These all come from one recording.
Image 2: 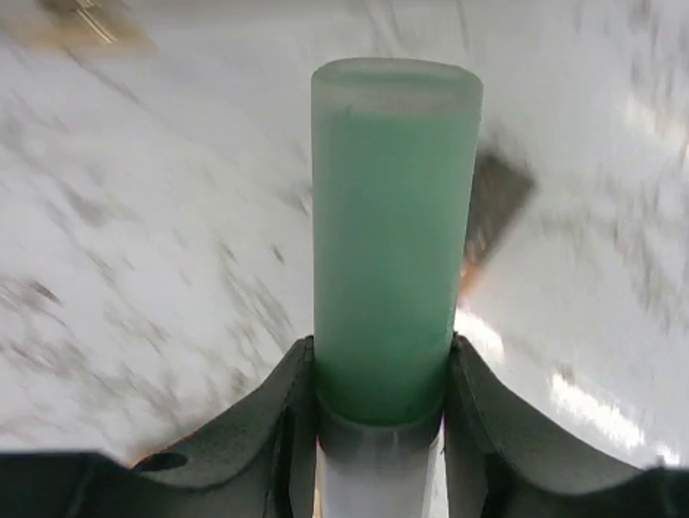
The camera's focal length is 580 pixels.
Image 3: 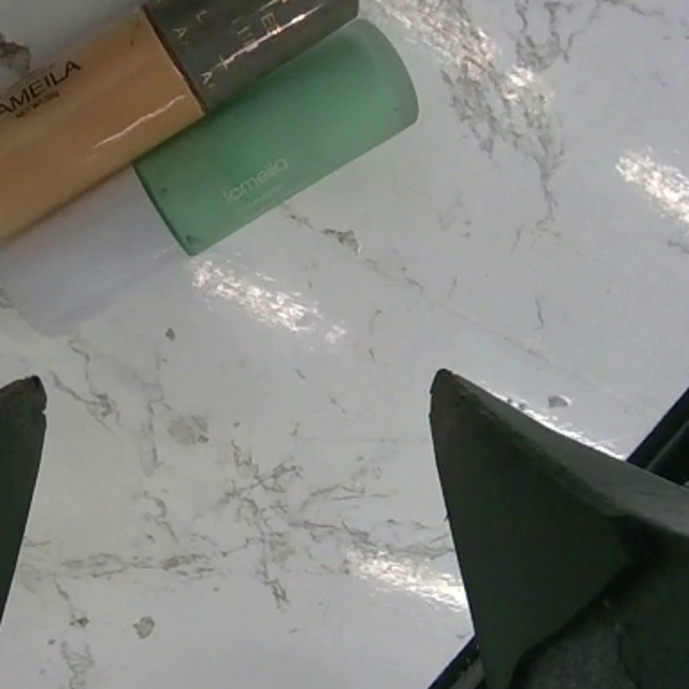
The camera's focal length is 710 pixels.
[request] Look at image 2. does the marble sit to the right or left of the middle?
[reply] left
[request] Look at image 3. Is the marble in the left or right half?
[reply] right
